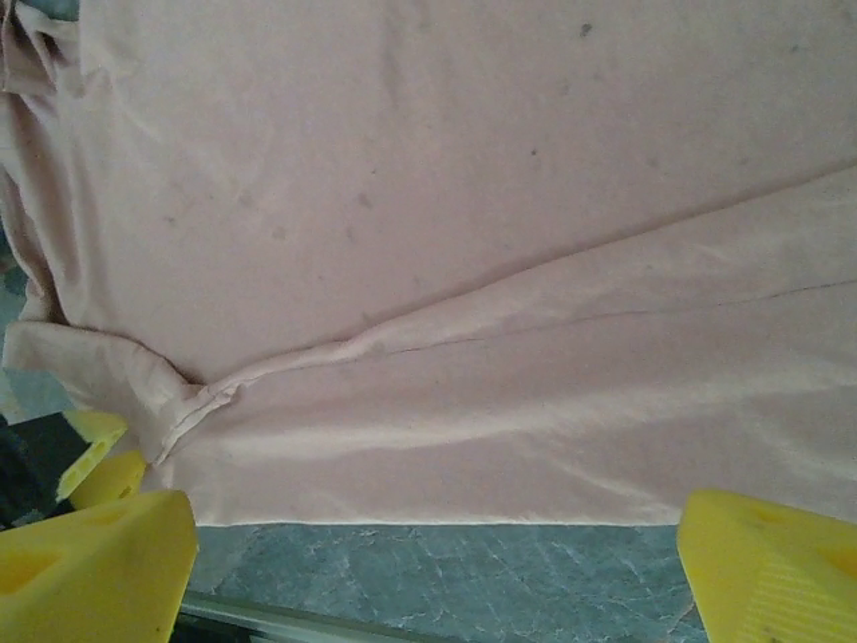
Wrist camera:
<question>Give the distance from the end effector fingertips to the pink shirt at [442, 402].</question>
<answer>The pink shirt at [442, 402] is 6.3 inches away.</answer>
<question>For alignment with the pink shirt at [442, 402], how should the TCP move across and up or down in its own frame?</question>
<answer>Go 0.1 inches to the right and 2.9 inches down.</answer>
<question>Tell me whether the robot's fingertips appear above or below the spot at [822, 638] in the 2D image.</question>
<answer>The robot's fingertips appear above the spot at [822, 638] in the 2D image.</answer>
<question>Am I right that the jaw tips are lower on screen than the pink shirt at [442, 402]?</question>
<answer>Yes.</answer>
